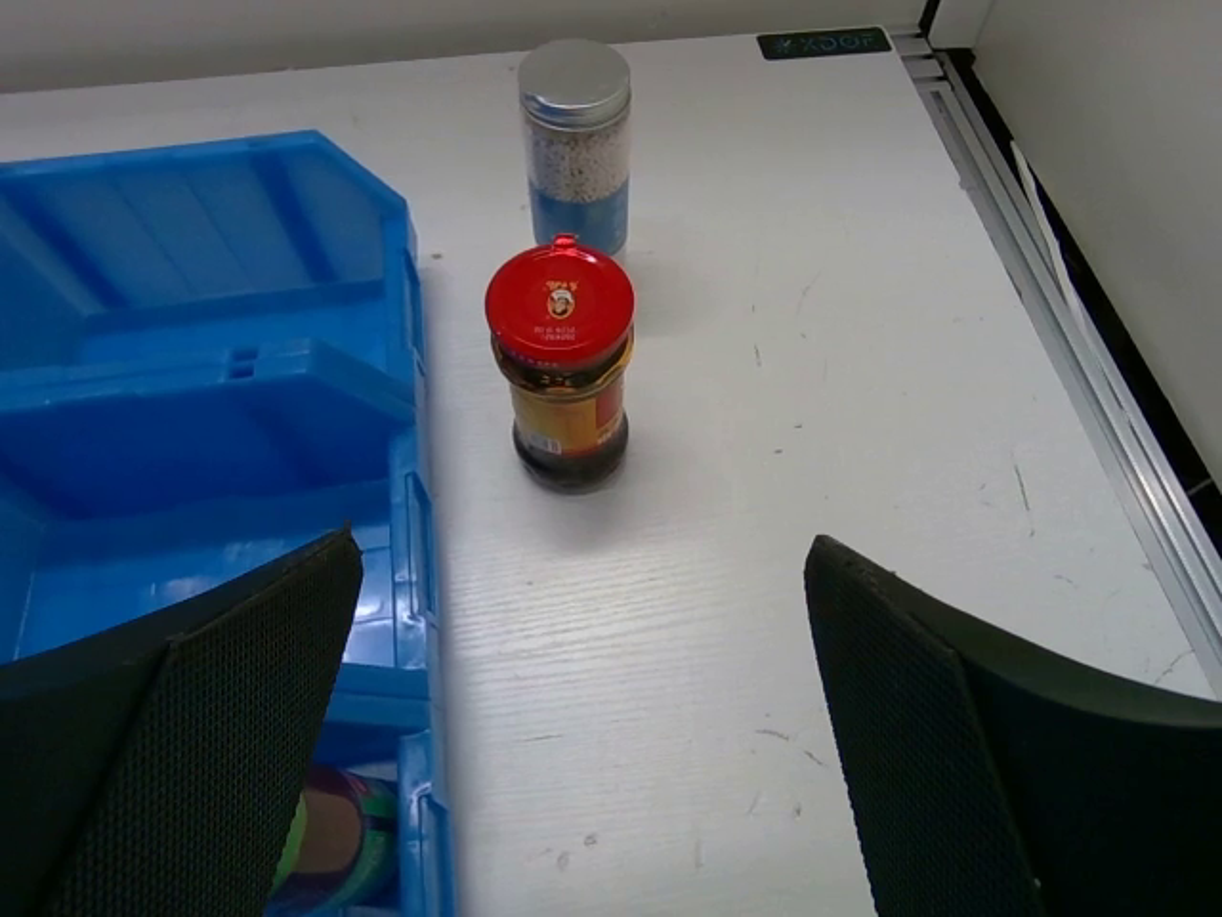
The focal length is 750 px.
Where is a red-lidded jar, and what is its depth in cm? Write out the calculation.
Pixel: (558, 300)
Edges: (497, 362), (627, 362)
Span in the image = 627 - 497 = 130 px
True span ≈ 5.9 cm
Depth = focal length × true span / span in the image = 750 × 5.9 / 130 = 34.0 cm
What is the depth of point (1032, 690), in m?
0.07
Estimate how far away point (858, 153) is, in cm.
56.4
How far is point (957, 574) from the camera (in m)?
0.41
